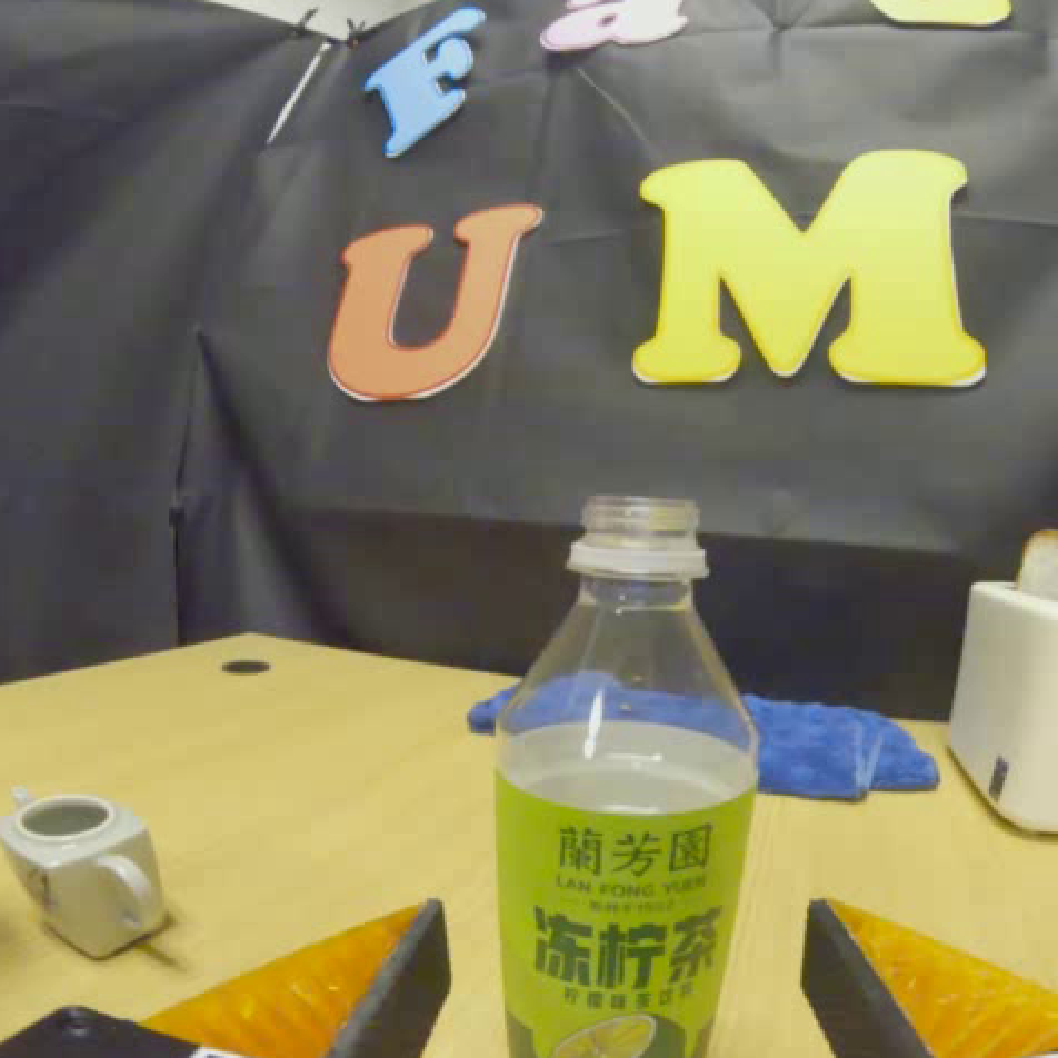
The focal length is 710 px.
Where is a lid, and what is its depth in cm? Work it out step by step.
Pixel: (636, 543)
Edge pixels: (586, 535), (697, 539)
Size in pixels = √((697 − 586)² + (539 − 535)²) = 111 px
Actual size ≈ 2.3 cm
Depth = focal length × actual size ÷ size in pixels = 710 × 2.3 ÷ 111 = 14.7 cm
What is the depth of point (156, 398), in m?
0.919
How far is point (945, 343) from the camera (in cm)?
58.5
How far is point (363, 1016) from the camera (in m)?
0.091
